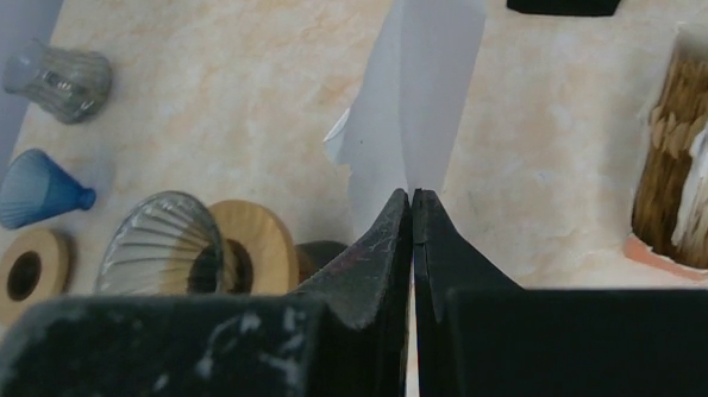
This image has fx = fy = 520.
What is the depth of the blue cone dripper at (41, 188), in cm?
64.1
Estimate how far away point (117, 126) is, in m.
0.689
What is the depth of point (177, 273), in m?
0.373
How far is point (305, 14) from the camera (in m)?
0.617
